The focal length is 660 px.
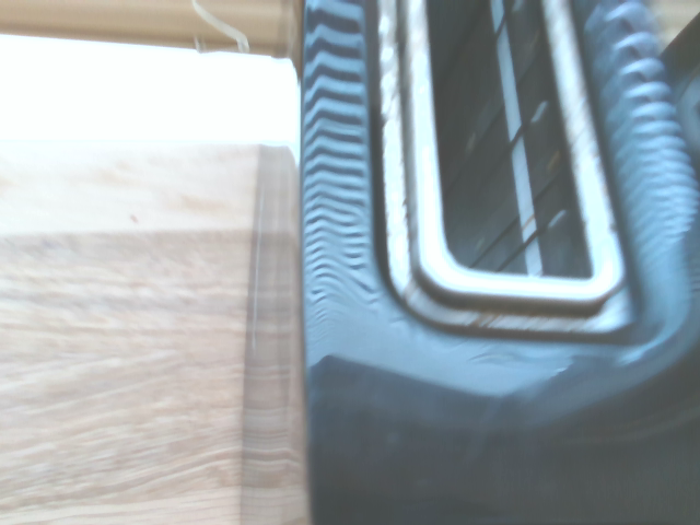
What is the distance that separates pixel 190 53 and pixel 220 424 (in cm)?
16.8

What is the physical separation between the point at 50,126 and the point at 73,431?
0.411 ft

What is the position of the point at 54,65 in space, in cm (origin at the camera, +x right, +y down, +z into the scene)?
(-12.6, -8.5, 28.6)

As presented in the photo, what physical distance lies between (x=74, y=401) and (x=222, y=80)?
153 mm

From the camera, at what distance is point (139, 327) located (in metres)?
0.248

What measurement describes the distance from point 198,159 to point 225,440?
118 mm

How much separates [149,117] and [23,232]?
7.1 cm

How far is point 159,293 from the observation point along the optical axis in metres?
0.255

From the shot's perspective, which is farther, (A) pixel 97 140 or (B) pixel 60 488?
(A) pixel 97 140

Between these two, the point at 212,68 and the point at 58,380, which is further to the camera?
the point at 212,68

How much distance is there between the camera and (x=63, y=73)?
28.5 centimetres

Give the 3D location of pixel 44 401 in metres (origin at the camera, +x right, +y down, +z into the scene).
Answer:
(-0.106, 0.048, 0.231)

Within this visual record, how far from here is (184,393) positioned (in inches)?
9.56

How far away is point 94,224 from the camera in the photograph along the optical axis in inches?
10.26

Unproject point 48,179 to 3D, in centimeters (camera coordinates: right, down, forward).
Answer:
(-11.9, -3.3, 26.4)

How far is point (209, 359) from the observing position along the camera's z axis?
9.82 inches

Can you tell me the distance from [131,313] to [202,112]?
9.7 cm

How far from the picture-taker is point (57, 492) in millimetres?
221

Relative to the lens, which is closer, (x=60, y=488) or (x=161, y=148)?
(x=60, y=488)

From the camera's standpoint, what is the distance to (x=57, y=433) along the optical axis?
22.8 cm

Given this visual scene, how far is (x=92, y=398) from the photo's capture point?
23.5 centimetres
